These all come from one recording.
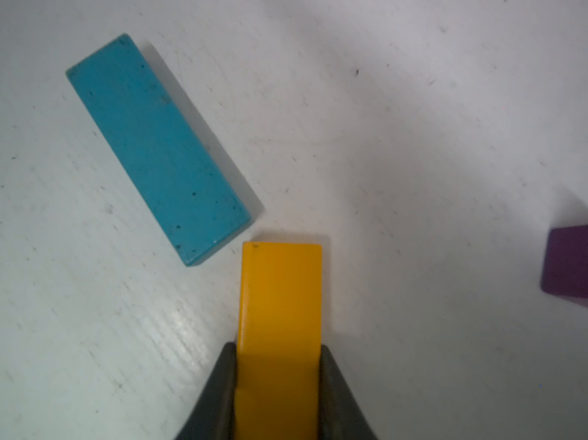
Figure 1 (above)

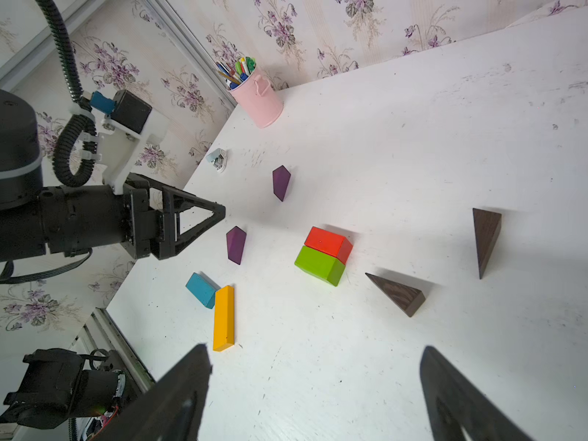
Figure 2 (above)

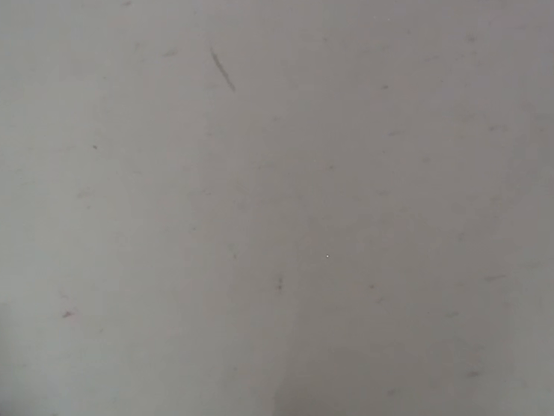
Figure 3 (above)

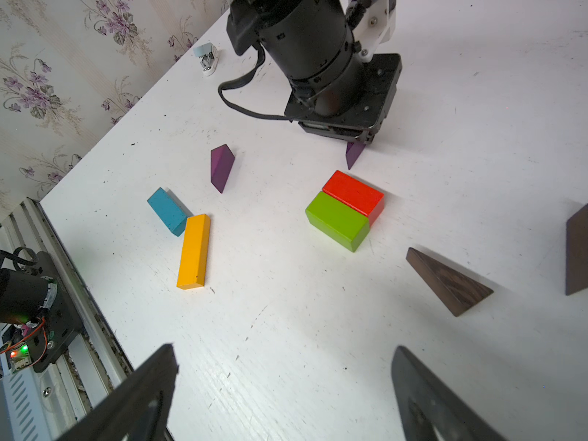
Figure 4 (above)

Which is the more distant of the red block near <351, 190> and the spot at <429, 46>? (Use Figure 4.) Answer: The spot at <429, 46>, it's more distant.
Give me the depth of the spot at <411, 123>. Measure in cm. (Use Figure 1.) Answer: I'd estimate 11.3 cm.
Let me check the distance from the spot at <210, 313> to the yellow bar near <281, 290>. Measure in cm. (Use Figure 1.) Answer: 3.3 cm or so.
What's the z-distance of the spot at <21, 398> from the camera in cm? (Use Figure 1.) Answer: Around 8.4 cm.
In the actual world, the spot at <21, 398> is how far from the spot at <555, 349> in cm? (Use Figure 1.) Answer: Looks like 20.8 cm.
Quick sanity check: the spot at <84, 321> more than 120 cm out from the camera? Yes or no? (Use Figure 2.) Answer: No
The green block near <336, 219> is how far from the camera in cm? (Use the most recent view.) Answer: I'd say 26.0 cm.
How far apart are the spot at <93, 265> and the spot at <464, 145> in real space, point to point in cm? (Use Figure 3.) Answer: The distance is about 9.1 cm.
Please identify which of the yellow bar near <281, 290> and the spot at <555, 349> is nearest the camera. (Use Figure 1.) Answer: That would be the yellow bar near <281, 290>.
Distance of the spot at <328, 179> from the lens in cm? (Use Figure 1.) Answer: I'd say 10.7 cm.
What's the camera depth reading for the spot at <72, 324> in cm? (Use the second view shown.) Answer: Around 65.3 cm.
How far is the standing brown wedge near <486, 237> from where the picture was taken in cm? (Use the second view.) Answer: Estimated at 23.9 cm.
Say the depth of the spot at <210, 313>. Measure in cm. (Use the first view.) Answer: It's 9.6 cm away.
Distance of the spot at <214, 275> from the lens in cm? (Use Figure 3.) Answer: Looks like 11.9 cm.
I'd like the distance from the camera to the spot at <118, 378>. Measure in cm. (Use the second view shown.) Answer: 45.5 cm or so.
